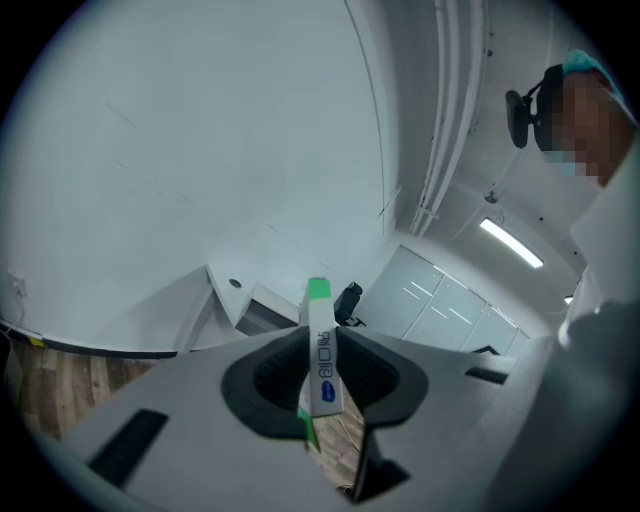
Q: Tell me how far into the scene the small package at (x=322, y=357) sits, measured from the camera. Give it in cm. A rough figure will do. Number only.
A: 10
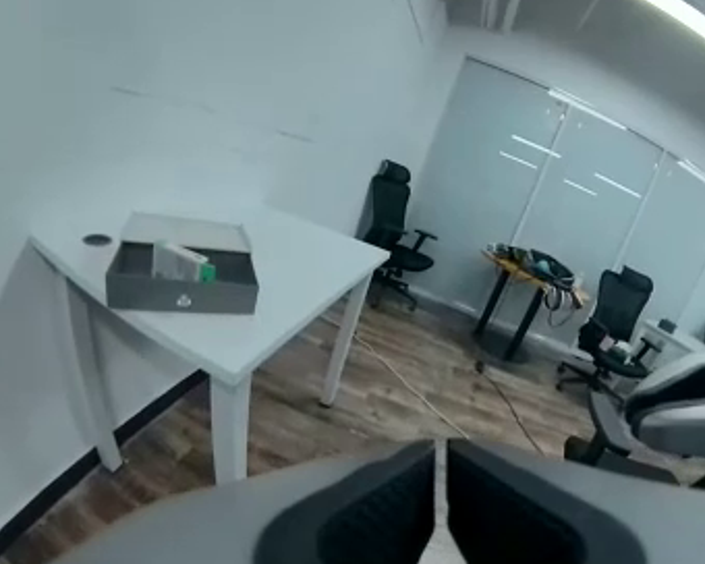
Q: Tell me how far into the scene the surface at (x=249, y=318) sits, measured from the camera. Give it in cm. A rough figure will do. Number only.
A: 47
